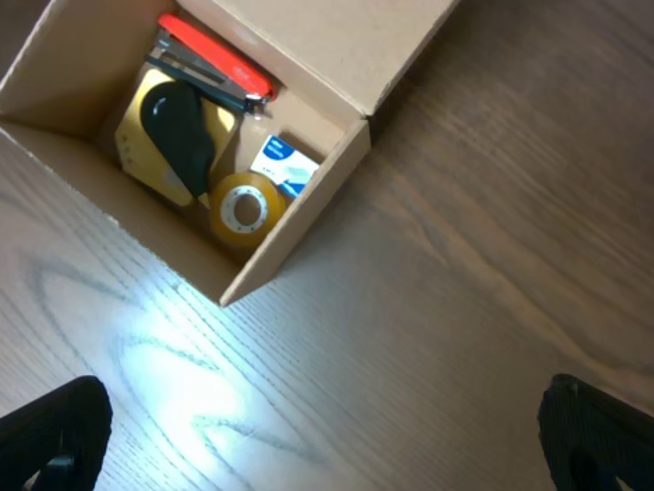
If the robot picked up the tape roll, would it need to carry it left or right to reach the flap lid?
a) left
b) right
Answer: b) right
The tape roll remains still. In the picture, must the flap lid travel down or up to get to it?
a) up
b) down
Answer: b) down
